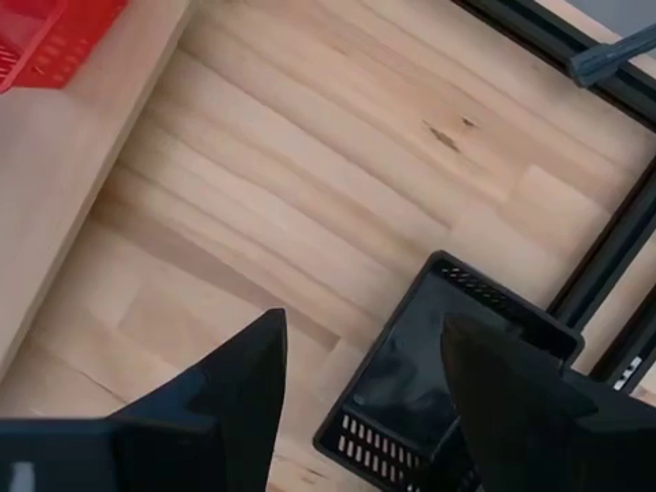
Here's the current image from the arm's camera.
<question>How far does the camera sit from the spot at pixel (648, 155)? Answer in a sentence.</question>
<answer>From where the picture was taken, the spot at pixel (648, 155) is about 32.4 cm away.</answer>
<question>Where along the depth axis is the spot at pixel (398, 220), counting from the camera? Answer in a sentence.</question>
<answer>The z-distance from the camera to the spot at pixel (398, 220) is 33.3 cm.</answer>
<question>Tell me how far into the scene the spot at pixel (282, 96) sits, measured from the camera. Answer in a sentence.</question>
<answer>The depth of the spot at pixel (282, 96) is 33.2 cm.</answer>
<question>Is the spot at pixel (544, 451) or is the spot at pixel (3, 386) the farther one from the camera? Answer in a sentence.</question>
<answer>Between the spot at pixel (544, 451) and the spot at pixel (3, 386), the greater distance from the camera belongs to the spot at pixel (3, 386).</answer>
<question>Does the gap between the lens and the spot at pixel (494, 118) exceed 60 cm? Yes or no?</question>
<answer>no</answer>
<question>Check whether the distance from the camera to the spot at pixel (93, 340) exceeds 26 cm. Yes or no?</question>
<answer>yes</answer>
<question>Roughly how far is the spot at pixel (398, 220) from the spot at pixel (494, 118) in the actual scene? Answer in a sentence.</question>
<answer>The spot at pixel (398, 220) and the spot at pixel (494, 118) are 10.3 cm apart.</answer>
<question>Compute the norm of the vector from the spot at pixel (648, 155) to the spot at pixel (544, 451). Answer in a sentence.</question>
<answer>The distance from the spot at pixel (648, 155) to the spot at pixel (544, 451) is 34.3 cm.</answer>
